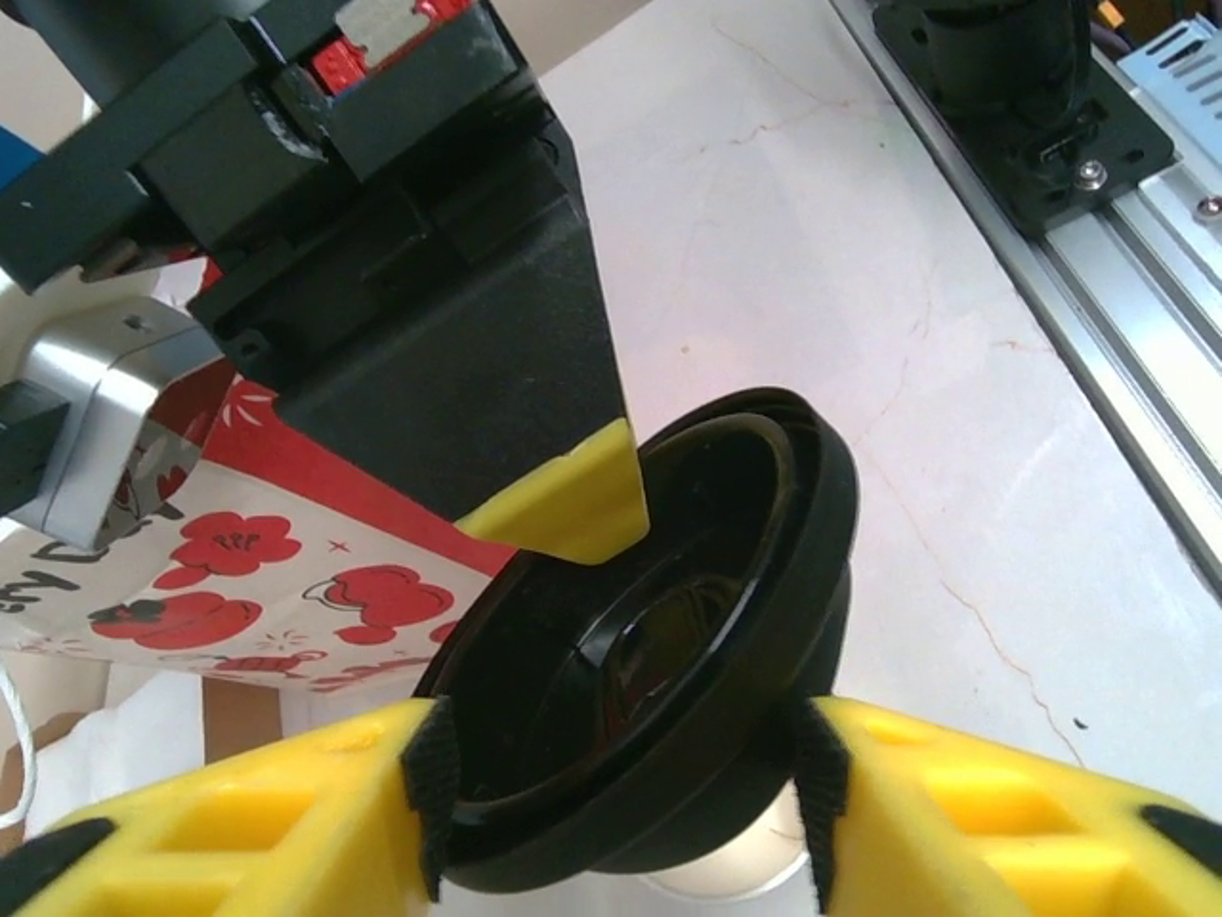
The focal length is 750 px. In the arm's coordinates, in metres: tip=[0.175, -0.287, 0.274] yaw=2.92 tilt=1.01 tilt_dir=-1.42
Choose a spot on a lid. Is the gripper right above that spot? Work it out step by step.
Lid: at (631, 650)
Where the gripper would land: (624, 737)
Offset right in the picture ≈ -0.023 m
Offset up in the picture ≈ 0.021 m
Picture right, in the arm's axes = (cos(yaw), sin(yaw)) = (cos(2.92), sin(2.92)) = (-0.976, 0.220)
Picture up, in the arm's axes = (-sin(yaw), cos(yaw)) = (-0.220, -0.976)
Move = offset right · picture right + offset up · picture up = -0.023 · (-0.976, 0.220) + 0.021 · (-0.220, -0.976) = (0.018, -0.026) m
Target = tip + move = (0.175, -0.287) + (0.018, -0.026) = (0.193, -0.313) m
Distance to move = √(0.018² + (-0.026)²) = 0.032 m
Lined up (within 0.02 m)? 0.032 ≥ 0.02, so no
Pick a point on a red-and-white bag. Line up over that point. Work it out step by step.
Red-and-white bag: at (249, 574)
Where the gripper would land: (624, 737)
Offset right in the picture ≈ -0.188 m
Offset up in the picture ≈ 0.070 m
Picture right, in the arm's axes = (cos(yaw), sin(yaw)) = (cos(2.92), sin(2.92)) = (-0.976, 0.220)
Picture up, in the arm's axes = (-sin(yaw), cos(yaw)) = (-0.220, -0.976)
Move = offset right · picture right + offset up · picture up = -0.188 · (-0.976, 0.220) + 0.070 · (-0.220, -0.976) = (0.168, -0.110) m
Target = tip + move = (0.175, -0.287) + (0.168, -0.110) = (0.343, -0.397) m
Distance to move = √(0.168² + (-0.110)²) = 0.201 m
Lined up already (within 0.02 m)? 0.201 ≥ 0.02, so no
